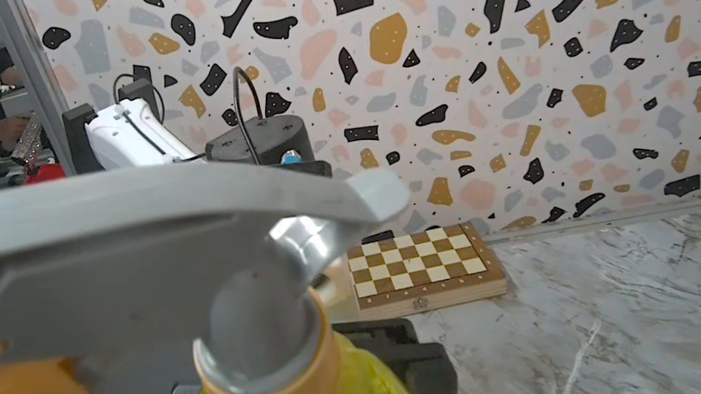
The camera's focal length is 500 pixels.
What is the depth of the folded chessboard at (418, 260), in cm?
74.4
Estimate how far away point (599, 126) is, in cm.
76.1
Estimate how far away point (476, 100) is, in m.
0.74
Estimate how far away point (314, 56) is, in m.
0.70
